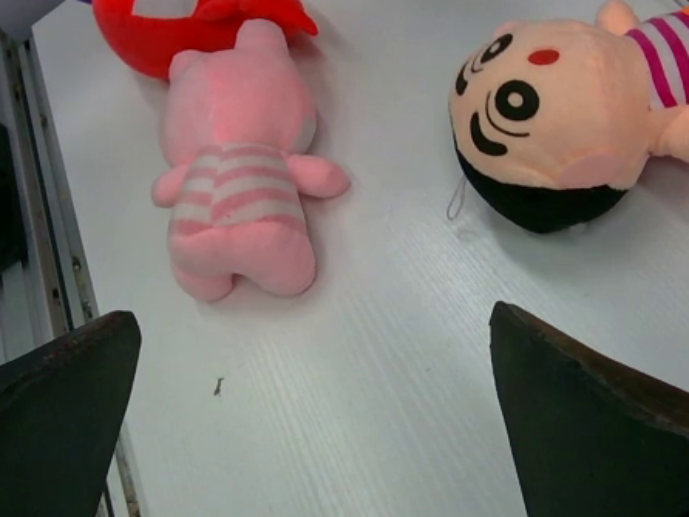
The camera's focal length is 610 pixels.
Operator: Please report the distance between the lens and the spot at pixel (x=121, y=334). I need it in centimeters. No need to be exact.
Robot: 14 centimeters
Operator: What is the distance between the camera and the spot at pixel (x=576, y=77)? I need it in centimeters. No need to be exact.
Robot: 28 centimeters
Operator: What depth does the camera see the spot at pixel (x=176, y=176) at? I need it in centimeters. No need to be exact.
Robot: 41 centimeters
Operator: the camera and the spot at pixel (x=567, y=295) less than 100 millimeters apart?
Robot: No
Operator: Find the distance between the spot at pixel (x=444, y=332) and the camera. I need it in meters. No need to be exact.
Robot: 0.35 meters
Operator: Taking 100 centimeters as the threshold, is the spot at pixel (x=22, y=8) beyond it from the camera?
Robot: No
